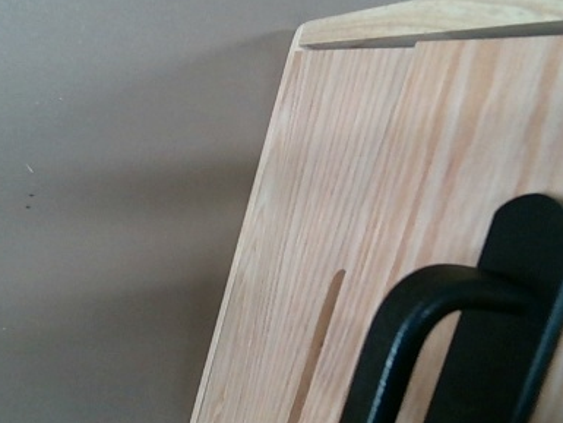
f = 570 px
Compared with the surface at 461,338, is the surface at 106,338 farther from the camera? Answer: yep
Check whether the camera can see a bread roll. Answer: nope
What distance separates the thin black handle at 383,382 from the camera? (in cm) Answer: roughly 12.1cm
